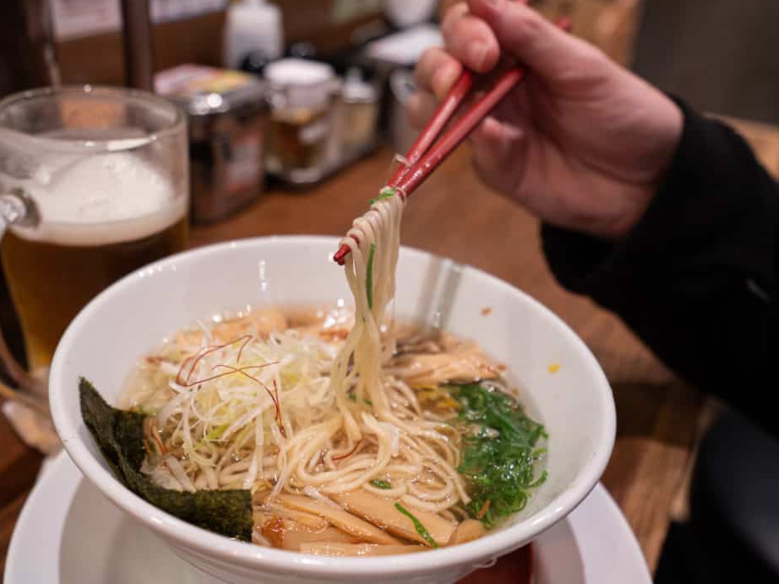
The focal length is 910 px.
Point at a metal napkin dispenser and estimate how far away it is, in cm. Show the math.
Position in the image: (221, 136)
Edges: (210, 68), (233, 212)
Apparent size = sqrt((233 - 210)^2 + (212 - 68)^2) = 146 px
Real size: about 10.5 cm
Distance = focal length * real size / apparent size = 910 * 10.5 / 146 = 65.4 cm
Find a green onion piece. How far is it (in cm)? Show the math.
Position in the image: (369, 275)
Edges: (368, 307), (372, 242)
Apparent size = sqrt((372 - 368)^2 + (307 - 242)^2) = 65 px
Real size: about 2.6 cm
Distance = focal length * real size / apparent size = 910 * 2.6 / 65 = 36.4 cm
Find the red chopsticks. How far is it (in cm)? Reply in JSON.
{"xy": [461, 127], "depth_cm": 39.4}
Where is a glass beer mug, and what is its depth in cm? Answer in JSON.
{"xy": [65, 216], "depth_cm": 39.0}
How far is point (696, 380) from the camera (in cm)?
51.2
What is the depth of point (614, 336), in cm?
55.8
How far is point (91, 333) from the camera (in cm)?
34.6
